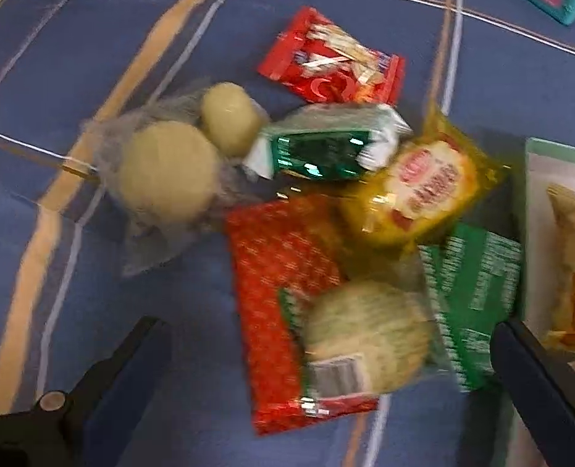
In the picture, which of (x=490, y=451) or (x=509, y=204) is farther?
(x=509, y=204)

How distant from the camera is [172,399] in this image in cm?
18.1

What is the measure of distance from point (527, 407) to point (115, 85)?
1.028ft

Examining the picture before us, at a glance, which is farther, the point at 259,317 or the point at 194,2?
the point at 194,2

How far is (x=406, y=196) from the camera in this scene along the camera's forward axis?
0.165 metres

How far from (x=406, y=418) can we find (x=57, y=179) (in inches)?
10.50

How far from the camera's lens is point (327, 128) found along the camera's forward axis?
0.169m

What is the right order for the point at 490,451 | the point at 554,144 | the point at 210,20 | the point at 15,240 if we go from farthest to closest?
the point at 210,20
the point at 15,240
the point at 554,144
the point at 490,451

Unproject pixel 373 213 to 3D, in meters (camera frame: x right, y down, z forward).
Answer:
(0.039, -0.009, 0.168)

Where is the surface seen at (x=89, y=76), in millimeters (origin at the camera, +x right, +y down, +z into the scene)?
(-171, -128, 270)

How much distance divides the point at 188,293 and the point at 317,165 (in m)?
0.097

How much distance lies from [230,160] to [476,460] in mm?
214

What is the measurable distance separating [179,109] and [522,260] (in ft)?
0.649

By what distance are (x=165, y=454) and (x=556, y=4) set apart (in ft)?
1.495

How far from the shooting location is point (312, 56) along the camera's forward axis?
0.193m

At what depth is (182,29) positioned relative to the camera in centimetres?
27.3

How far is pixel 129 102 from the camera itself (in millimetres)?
251

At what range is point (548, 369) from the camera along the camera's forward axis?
7.0 centimetres

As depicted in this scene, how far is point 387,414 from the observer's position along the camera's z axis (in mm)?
168

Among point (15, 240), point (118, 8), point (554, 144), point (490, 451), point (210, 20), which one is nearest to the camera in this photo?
point (490, 451)

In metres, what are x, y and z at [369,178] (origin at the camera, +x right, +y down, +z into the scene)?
(0.037, -0.025, 0.170)

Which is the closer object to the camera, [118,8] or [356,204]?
[356,204]

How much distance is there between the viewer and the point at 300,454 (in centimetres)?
16.6
